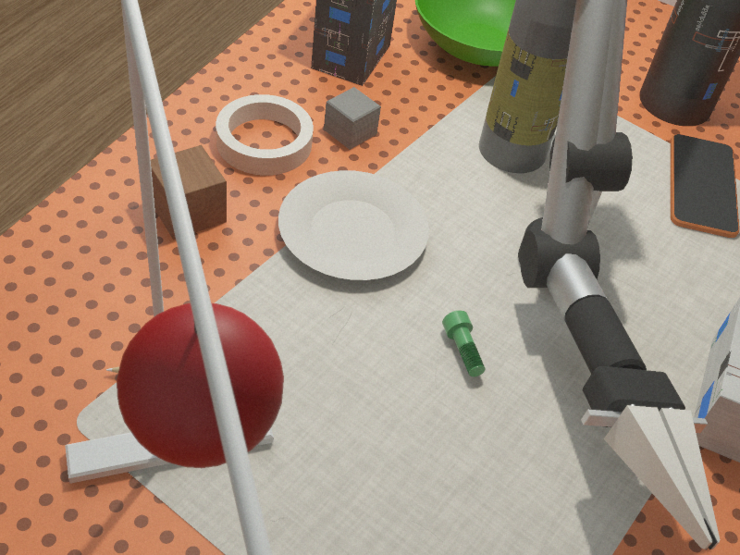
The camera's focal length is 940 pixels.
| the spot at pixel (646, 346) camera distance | 87.9cm |
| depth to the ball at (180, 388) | 34.9cm |
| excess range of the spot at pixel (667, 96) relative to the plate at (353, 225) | 15.1cm |
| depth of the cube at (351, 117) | 98.4cm |
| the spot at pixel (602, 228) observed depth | 97.6cm |
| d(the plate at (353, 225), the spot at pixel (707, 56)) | 44.2cm |
